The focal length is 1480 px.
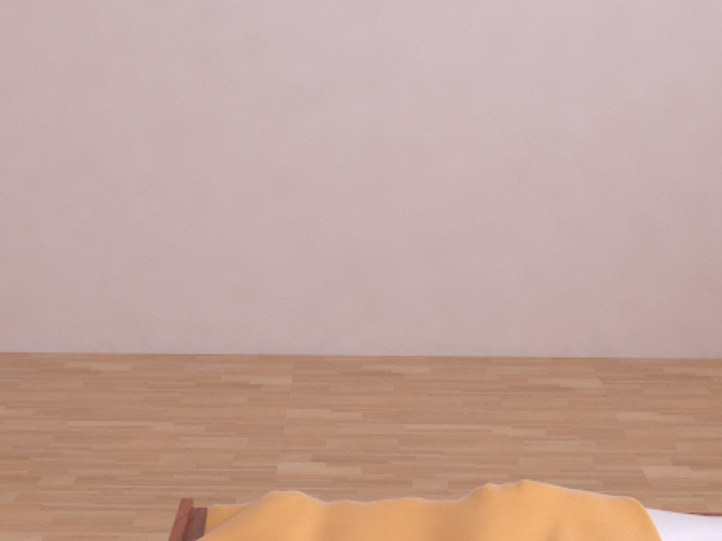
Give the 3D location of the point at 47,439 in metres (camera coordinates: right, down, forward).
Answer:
(-0.74, 0.40, 3.45)

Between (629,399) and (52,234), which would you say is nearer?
(629,399)

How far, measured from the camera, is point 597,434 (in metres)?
3.52

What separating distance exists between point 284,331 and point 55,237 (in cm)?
68

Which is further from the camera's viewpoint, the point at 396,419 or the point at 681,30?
the point at 681,30

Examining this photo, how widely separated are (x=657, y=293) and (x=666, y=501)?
1056mm

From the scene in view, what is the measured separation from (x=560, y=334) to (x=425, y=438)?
2.52 feet

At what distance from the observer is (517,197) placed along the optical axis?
4.01 metres

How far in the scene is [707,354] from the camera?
13.5 feet

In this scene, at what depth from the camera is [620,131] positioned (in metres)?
3.97

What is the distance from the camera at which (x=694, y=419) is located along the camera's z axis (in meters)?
3.63

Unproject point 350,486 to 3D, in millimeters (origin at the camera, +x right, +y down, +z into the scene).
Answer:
(-24, 469, 3191)

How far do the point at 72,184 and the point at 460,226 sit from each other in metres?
1.06

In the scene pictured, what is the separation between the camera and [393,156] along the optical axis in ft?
13.1

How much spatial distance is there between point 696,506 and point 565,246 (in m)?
1.11

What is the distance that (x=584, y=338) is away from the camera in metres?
4.11

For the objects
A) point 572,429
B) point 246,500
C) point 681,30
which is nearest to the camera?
point 246,500

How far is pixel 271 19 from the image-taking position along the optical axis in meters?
3.90

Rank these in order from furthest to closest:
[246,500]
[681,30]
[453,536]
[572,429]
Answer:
[681,30]
[572,429]
[246,500]
[453,536]

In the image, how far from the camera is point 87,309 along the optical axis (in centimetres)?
410

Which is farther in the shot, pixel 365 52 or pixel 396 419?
pixel 365 52

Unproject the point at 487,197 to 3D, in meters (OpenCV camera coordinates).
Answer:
(0.34, -0.19, 4.02)

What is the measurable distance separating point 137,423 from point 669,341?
1.50m
